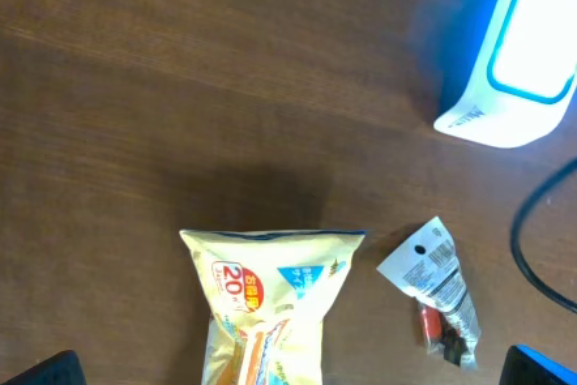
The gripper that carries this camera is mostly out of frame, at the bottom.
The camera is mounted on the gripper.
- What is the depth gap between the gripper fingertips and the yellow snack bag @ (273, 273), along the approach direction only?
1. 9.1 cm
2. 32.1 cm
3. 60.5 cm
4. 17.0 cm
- 4
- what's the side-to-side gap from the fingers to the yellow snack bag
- left by 1.5 cm
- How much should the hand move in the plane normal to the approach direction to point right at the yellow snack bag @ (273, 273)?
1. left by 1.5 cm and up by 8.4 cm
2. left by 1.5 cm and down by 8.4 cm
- 2
